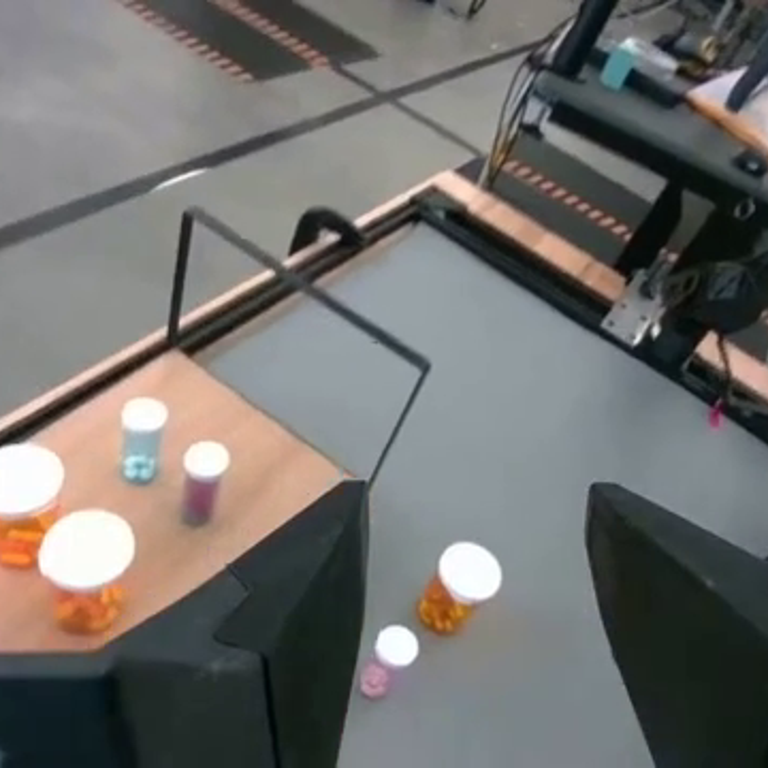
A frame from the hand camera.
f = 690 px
**Question:** If this photo were mirrored left-to-right, would the small pink bottle located at 395,643 appear on the right or left of the cap located at 16,481?
A. right B. left
**Answer:** B

**Question:** Which is nearer the left edge of the frame, the cap located at 16,481 or the small pink bottle located at 395,643?
A. the small pink bottle B. the cap
**Answer:** B

